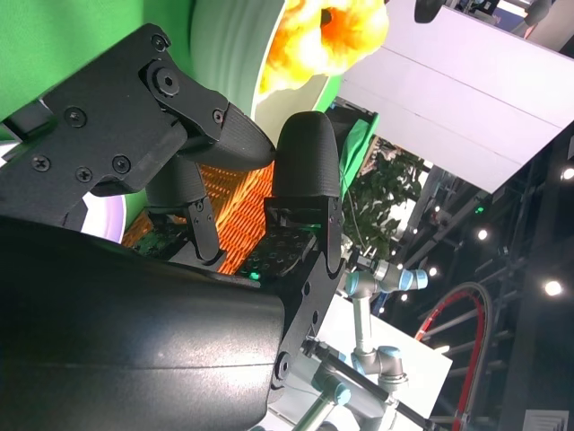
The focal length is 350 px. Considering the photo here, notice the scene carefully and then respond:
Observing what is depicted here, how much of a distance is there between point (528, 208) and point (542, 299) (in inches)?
60.88

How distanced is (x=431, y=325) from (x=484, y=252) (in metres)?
1.341

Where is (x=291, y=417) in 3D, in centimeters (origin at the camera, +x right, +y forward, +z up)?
(-0.6, 181.2, -106.3)

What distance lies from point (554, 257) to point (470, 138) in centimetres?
232.3

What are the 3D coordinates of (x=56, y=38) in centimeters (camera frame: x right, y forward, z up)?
(-13.1, 19.0, 9.8)

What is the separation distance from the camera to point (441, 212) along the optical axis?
5.626 meters

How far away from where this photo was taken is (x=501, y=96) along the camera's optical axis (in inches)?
80.78

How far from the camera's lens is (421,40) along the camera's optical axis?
205.4 cm

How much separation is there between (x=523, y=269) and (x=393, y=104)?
316.8 centimetres

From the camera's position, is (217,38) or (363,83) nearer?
(217,38)

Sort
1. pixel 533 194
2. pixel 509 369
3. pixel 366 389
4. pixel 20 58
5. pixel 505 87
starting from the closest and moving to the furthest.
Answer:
pixel 20 58 → pixel 366 389 → pixel 505 87 → pixel 509 369 → pixel 533 194

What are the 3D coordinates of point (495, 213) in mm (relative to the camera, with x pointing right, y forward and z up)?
(2945, 5011, 24)

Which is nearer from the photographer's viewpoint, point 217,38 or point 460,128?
point 217,38

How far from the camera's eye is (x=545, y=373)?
3086mm

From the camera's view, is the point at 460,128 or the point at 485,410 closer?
the point at 460,128

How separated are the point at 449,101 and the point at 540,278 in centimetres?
269.1

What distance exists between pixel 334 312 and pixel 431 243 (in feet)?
13.794

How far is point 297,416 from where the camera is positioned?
1805mm

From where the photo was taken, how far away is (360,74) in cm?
241.5

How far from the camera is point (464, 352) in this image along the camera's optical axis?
4682 mm

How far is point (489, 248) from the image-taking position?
5.096m

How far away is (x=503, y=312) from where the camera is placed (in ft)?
13.946

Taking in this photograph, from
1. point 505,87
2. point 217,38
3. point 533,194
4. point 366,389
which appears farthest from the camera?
point 533,194
